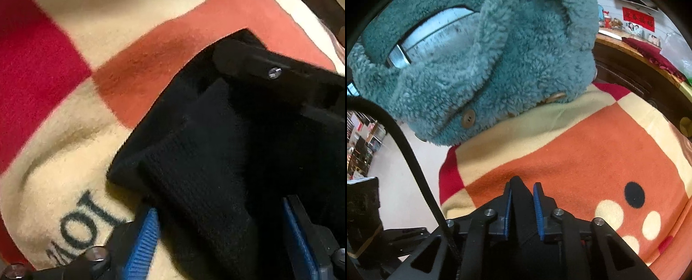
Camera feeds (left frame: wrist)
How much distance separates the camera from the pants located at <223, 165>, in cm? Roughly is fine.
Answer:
~13 cm.
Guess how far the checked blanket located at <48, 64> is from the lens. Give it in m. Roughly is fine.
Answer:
~0.12 m.
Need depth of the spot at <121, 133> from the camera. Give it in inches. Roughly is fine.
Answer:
~5 in.
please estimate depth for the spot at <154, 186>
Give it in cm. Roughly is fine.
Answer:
~12 cm.
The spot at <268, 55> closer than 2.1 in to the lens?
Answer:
No.
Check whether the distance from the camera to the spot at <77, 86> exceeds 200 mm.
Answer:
No.
